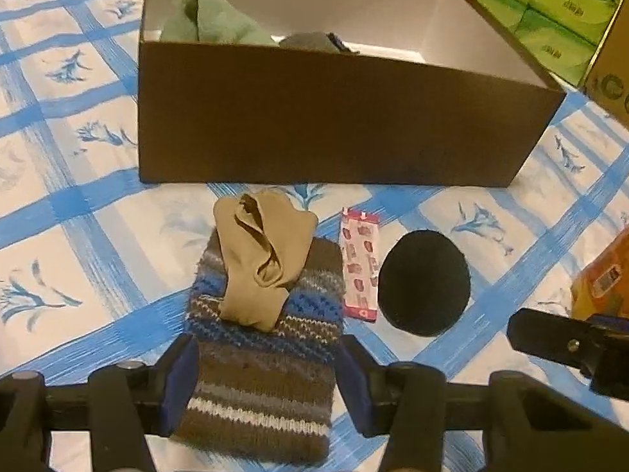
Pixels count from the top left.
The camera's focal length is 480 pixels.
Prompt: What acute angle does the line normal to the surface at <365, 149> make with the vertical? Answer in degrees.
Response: approximately 90 deg

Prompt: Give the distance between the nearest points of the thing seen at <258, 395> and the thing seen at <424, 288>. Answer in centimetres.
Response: approximately 3 cm

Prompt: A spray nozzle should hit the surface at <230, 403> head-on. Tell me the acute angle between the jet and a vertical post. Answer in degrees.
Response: approximately 4 deg

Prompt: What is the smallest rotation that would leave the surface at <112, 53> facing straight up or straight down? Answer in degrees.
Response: approximately 0 deg

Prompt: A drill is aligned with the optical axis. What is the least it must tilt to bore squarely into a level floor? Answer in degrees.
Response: approximately 41 deg

